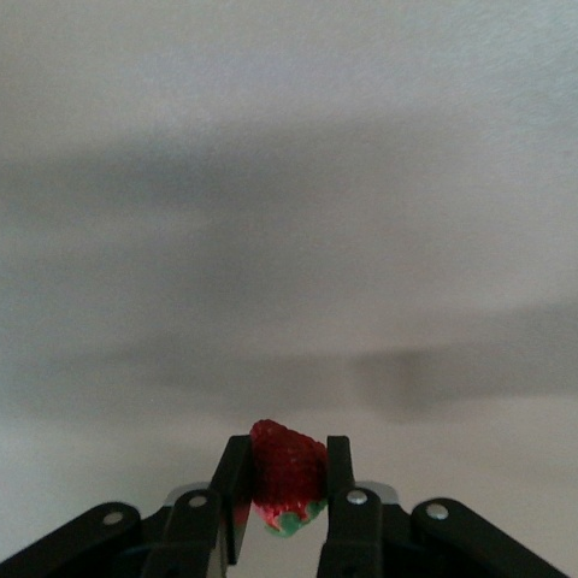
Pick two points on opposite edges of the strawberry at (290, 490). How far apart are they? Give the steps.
Actual span ≈ 3.2 cm
Opposite edges: (288, 429), (292, 534)
Span in the image = √((292 − 288)² + (534 − 429)²) = 105 px
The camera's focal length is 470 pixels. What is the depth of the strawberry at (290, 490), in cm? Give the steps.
Depth = focal length × actual span / span in the image = 470 × 3.2 / 105 = 14.3 cm
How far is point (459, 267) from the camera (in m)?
0.184
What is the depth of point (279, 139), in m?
0.180
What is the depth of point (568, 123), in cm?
15.9
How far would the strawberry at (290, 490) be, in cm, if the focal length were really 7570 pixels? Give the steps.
Depth = focal length × actual span / span in the image = 7570 × 3.2 / 105 = 230.7 cm
